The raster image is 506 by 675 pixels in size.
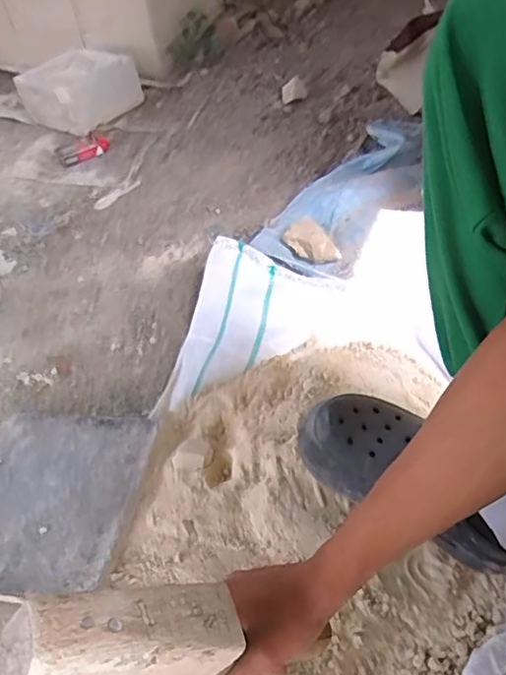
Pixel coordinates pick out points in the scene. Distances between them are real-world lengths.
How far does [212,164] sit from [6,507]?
76.9 centimetres

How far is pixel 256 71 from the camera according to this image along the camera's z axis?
148.8cm

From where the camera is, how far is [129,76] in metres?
1.398

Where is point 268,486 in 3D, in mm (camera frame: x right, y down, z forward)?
(18, 171, 623)

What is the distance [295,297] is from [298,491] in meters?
0.336

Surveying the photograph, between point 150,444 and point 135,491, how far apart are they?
0.065 m

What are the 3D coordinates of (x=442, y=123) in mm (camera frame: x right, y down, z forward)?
(131, -142, 413)

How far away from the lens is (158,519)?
24.90 inches

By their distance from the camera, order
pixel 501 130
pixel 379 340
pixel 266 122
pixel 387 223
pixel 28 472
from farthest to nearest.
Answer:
pixel 266 122 → pixel 387 223 → pixel 379 340 → pixel 28 472 → pixel 501 130

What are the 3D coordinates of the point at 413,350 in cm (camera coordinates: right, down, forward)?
(22.6, 2.5, 79.7)

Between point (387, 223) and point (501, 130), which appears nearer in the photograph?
point (501, 130)

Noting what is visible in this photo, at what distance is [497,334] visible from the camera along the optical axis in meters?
0.365

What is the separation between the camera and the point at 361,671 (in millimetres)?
523

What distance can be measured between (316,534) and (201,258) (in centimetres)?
55.4

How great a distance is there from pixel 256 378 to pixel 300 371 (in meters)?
0.062

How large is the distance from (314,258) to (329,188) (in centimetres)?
16.7

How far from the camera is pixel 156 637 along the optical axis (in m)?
0.327

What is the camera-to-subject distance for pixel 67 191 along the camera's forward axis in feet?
3.859

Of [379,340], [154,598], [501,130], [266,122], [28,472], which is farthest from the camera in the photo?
[266,122]

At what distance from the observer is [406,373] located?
0.757m

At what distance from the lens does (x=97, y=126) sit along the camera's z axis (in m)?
1.361

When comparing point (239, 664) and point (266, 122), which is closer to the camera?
point (239, 664)

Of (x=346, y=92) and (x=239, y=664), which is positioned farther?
(x=346, y=92)
